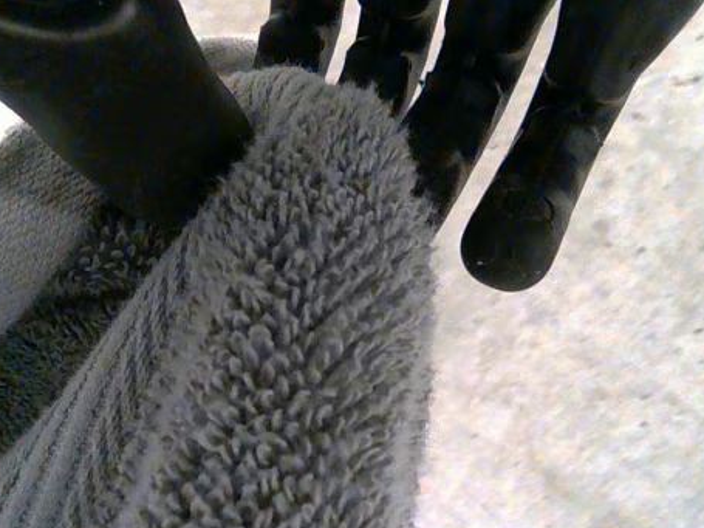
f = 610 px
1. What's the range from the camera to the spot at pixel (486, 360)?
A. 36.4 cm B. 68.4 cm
B. 68.4 cm
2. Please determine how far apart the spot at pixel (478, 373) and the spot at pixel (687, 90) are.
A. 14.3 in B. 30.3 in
A. 14.3 in
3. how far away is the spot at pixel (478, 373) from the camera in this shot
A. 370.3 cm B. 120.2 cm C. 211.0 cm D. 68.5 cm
D. 68.5 cm
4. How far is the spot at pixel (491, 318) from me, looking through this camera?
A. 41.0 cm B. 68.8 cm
B. 68.8 cm
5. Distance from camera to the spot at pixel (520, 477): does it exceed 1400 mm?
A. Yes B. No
B. No
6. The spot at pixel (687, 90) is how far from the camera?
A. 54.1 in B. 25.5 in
B. 25.5 in
